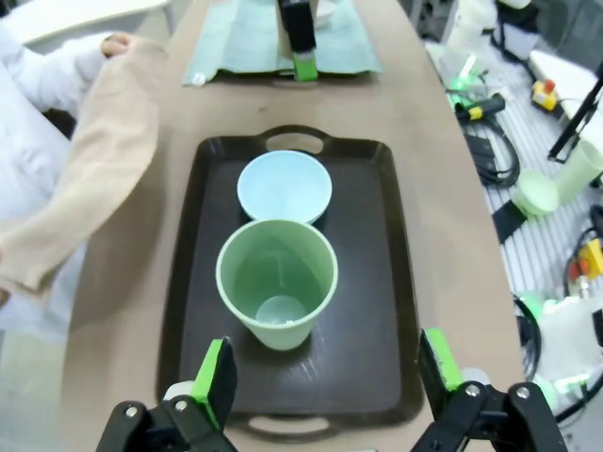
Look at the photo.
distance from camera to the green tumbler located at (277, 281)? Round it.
About 35 cm from the camera.
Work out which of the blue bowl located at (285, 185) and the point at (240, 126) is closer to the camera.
The blue bowl located at (285, 185), I think.
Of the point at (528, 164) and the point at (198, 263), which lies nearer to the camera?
The point at (198, 263) is closer.
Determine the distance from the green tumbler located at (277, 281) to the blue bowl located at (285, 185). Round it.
It comes to 12 cm.
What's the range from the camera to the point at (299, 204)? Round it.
It's roughly 39 cm from the lens.
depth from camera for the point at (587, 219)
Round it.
Maybe 65 cm.
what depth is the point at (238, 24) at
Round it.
68 cm from the camera.
